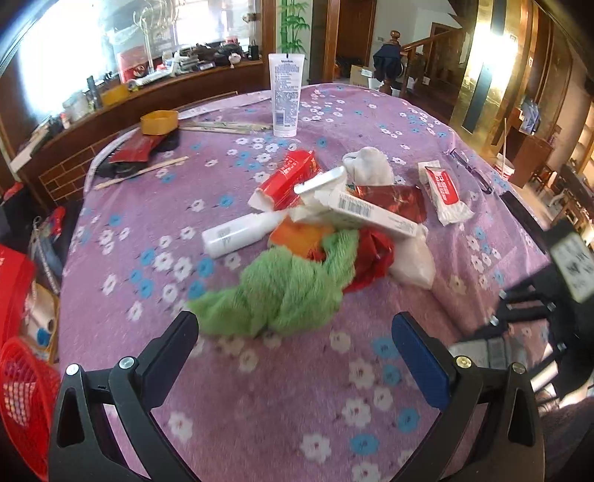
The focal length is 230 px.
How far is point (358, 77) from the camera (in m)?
2.733
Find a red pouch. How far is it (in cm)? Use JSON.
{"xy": [405, 201], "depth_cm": 18.8}
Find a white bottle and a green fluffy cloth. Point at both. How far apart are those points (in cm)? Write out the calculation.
White bottle: at (221, 240), depth ≈ 21.3 cm
Green fluffy cloth: at (285, 293), depth ≈ 14.8 cm
Offset in the image plane ≈ 7.5 cm
Depth offset = 21.3 − 14.8 = 6.5 cm
Distance = √(offset in the image plane² + depth offset²) = √(7.5² + 6.5²) = 9.9 cm
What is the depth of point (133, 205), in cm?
27.7
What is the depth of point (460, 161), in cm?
37.5
